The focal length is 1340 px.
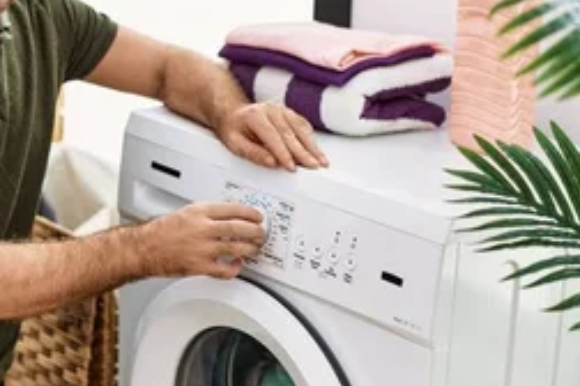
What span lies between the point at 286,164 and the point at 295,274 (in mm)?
137

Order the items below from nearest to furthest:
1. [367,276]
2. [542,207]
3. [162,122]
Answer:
1. [542,207]
2. [367,276]
3. [162,122]

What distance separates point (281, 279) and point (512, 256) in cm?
29

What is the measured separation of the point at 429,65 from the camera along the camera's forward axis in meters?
1.84

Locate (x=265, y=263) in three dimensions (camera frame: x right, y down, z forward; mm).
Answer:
(-31, 88, 1684)

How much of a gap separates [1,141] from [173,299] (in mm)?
321

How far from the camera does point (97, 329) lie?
82.8 inches

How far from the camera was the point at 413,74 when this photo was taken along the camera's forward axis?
182 cm

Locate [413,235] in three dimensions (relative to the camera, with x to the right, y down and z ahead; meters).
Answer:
(0.14, 0.05, 1.50)

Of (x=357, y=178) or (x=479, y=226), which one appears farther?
(x=357, y=178)

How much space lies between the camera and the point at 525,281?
1622 millimetres

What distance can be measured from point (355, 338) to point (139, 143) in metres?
0.48

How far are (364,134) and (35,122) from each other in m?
0.47

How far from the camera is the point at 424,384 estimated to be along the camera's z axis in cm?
153

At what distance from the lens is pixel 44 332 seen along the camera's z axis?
2194 millimetres

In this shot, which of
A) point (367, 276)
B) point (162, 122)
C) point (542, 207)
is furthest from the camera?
point (162, 122)

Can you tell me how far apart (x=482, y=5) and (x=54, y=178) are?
1.04 meters

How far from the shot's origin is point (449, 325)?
4.98 feet

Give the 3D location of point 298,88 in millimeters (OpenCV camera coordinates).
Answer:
(11, -142, 1815)

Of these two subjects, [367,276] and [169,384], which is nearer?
[367,276]

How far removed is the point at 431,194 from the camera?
5.12 ft

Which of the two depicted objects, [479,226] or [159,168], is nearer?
[479,226]

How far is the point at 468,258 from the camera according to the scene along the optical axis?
1515 millimetres
